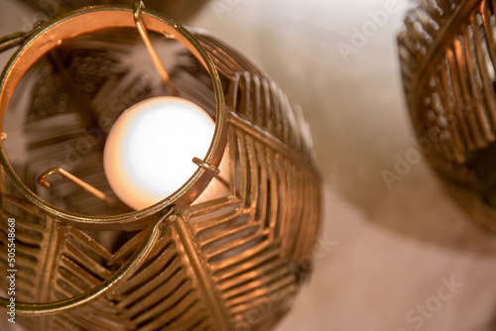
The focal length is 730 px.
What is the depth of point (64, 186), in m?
0.50
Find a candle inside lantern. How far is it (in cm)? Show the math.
Pixel: (155, 149)
Opposite edges: (115, 193), (195, 104)
Size in pixels = √((195 − 115)² + (193 − 104)²) = 120 px
Real size ≈ 6.6 cm
Distance from the camera = focal length × real size ÷ size in pixels = 730 × 6.6 ÷ 120 = 40.1 cm
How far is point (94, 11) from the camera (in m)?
0.35
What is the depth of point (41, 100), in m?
0.47
